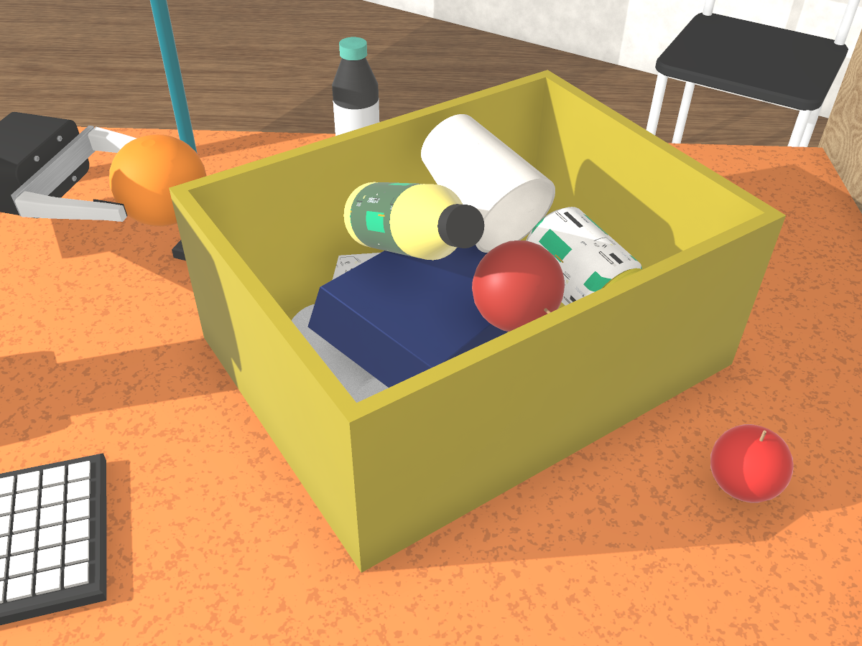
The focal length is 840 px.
A string stretched from the bottle near (411,219) to the cup near (488,179) would measure 13 centimeters.
Weighing the spot at (261,153) against the bottle near (411,219) for camera distance, the nearer is the bottle near (411,219).
Along the camera's viewing axis, the spot at (380,385) is 74 centimeters out.
Looking at the spot at (144,512) and the spot at (318,17), the one further back is the spot at (318,17).
The cup near (488,179) is at a depth of 71 centimeters.
The distance from the camera to the spot at (529,439) is 65 centimeters.
The z-distance from the camera to the spot at (500,239) is 77 centimeters.
